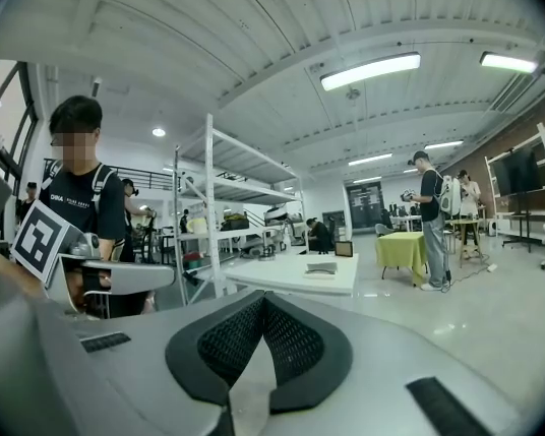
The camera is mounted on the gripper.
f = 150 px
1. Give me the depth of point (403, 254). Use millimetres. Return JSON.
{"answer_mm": 1665}
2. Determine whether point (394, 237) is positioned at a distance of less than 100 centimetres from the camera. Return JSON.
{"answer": false}
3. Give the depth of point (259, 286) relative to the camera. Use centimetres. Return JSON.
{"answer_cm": 81.5}
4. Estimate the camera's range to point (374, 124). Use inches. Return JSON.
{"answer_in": 94.5}
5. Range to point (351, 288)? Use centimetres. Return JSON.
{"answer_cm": 55.6}
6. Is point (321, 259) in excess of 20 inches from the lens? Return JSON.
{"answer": true}
